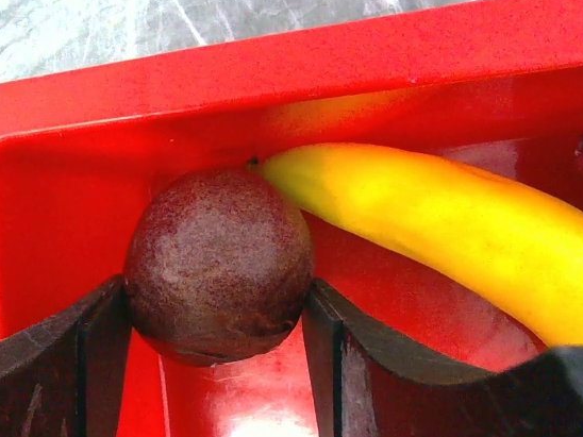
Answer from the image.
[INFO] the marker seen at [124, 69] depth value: No marker in this image
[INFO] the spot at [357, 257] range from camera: 165 millimeters
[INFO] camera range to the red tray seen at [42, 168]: 118 millimeters
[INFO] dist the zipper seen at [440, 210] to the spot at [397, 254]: Not in this picture
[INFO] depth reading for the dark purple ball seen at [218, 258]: 111 millimeters
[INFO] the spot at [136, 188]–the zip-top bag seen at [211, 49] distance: Zip-top bag not visible
